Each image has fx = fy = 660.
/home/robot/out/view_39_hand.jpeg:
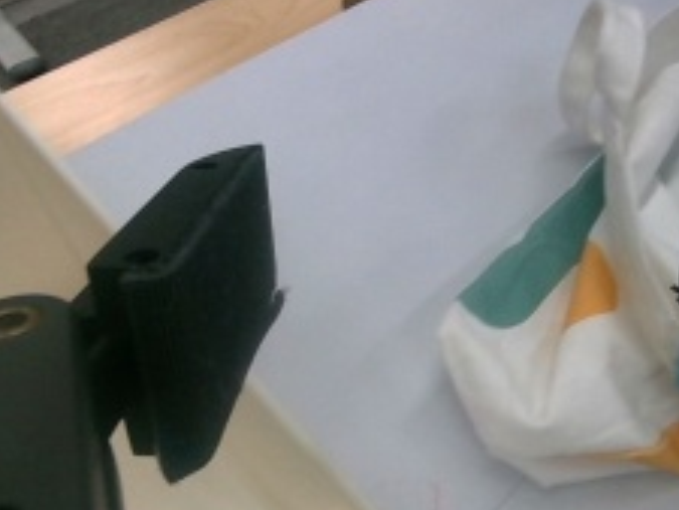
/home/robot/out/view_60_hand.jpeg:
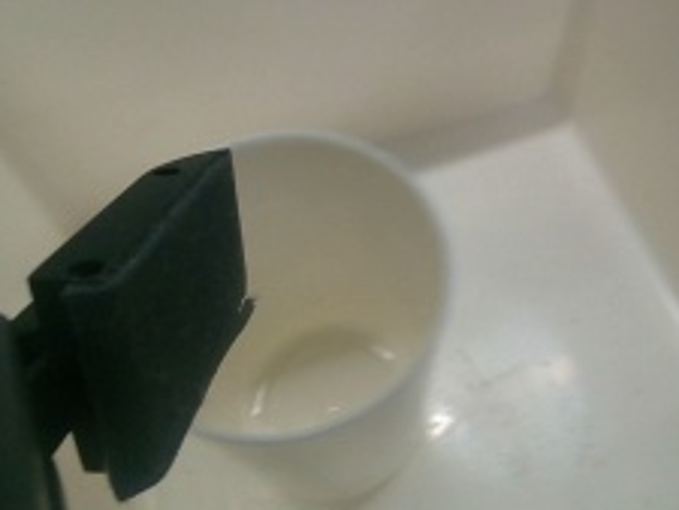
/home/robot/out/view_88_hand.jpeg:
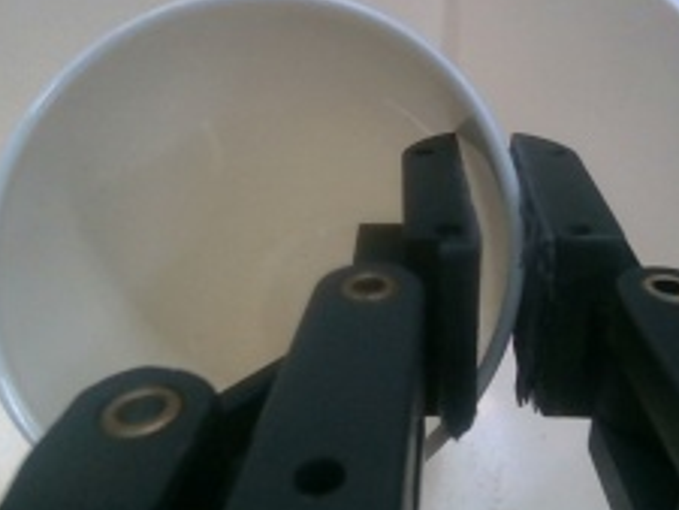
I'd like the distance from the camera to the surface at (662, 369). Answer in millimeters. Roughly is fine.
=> 62
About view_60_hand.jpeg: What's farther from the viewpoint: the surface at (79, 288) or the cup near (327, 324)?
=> cup near (327, 324)
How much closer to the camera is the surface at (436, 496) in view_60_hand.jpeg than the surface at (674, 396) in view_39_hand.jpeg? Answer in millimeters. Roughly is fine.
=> 53
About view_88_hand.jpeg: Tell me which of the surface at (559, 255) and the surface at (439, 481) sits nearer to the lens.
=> surface at (559, 255)
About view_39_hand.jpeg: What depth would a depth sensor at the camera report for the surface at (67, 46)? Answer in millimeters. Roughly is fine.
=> 1474
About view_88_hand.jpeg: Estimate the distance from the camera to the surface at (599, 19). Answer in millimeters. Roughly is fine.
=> 162
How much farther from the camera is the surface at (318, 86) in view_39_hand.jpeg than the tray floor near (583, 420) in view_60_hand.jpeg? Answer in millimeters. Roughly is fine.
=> 209
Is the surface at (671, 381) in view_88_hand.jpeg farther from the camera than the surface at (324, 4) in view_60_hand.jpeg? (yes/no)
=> no
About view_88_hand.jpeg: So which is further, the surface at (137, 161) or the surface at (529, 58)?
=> surface at (529, 58)
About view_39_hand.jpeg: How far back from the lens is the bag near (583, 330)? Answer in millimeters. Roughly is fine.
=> 267
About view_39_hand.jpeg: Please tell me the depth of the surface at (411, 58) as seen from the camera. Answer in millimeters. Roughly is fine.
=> 439
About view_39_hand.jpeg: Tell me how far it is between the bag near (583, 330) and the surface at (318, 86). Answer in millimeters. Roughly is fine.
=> 241
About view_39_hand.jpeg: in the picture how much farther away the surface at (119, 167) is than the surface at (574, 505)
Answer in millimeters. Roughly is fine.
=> 128
